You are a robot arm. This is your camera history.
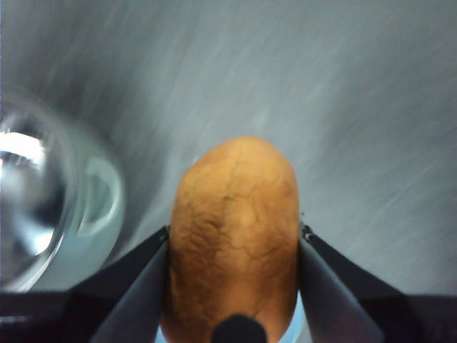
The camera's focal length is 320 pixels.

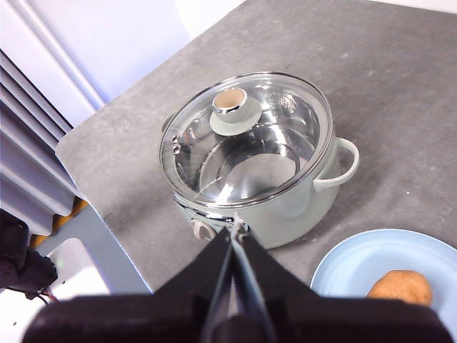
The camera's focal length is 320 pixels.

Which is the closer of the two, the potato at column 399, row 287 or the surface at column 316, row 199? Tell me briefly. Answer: The potato at column 399, row 287.
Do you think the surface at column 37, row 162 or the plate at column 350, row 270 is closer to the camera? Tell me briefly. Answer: The plate at column 350, row 270, it seems.
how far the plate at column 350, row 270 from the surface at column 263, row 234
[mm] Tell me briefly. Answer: Roughly 119 mm.
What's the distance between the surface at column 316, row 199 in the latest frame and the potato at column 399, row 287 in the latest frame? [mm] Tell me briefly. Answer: Close to 128 mm.
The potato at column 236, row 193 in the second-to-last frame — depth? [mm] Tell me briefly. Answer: 101 mm, roughly.
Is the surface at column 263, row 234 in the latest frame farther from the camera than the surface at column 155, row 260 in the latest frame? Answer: no
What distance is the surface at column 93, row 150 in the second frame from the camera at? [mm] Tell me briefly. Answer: Maybe 721 mm.
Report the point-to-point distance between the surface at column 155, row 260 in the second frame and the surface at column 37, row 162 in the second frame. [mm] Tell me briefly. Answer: About 1170 mm, straight-line.
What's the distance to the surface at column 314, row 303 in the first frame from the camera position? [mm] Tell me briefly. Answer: Depth: 108 mm.
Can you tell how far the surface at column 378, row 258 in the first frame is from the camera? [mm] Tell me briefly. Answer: 396 mm from the camera.
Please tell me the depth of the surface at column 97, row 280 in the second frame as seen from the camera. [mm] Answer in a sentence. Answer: The depth is 572 mm.
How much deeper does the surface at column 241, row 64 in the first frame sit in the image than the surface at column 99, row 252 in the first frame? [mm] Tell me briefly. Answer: Estimated 96 mm.
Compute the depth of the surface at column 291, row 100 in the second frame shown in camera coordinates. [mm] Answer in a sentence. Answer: The depth is 477 mm.
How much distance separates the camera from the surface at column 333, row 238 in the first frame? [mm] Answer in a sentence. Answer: It's about 404 mm away.
